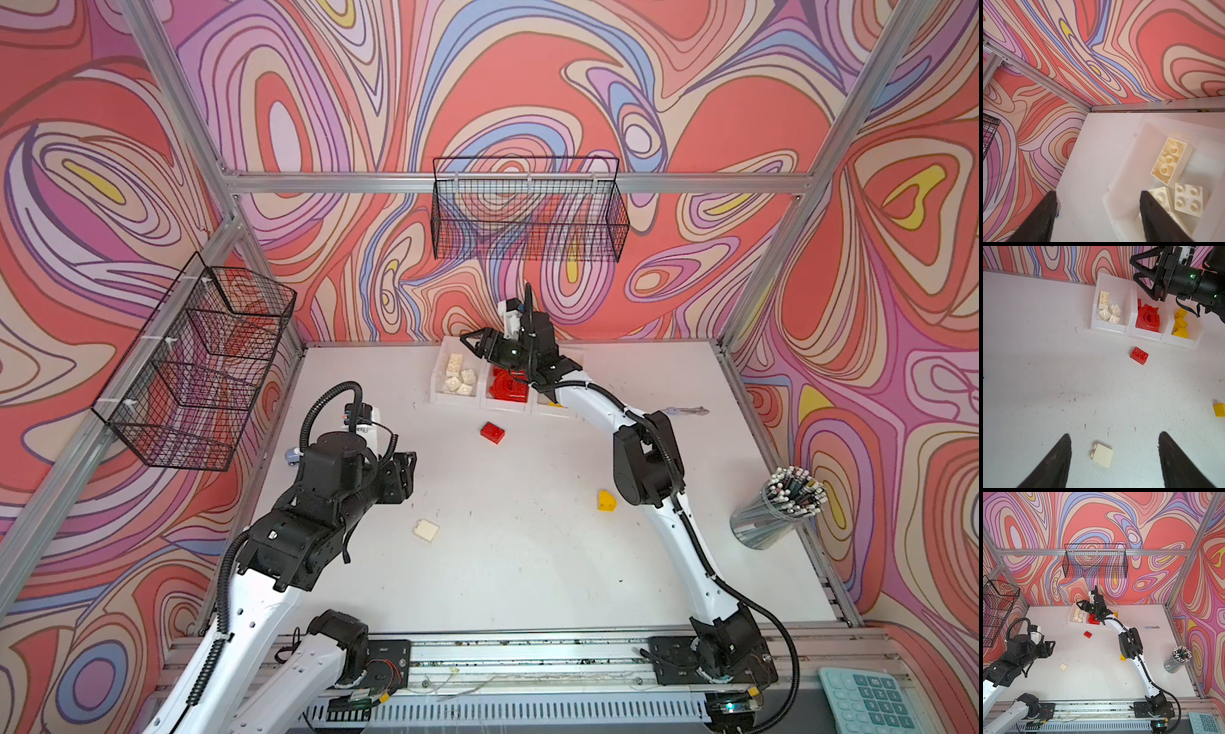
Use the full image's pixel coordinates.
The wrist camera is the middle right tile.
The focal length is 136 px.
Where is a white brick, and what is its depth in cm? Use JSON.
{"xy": [1103, 455], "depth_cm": 28.4}
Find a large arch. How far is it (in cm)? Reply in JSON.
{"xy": [1144, 319], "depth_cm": 44.7}
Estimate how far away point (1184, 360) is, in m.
0.467
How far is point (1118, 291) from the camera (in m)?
0.481
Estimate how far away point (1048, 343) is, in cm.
38.0
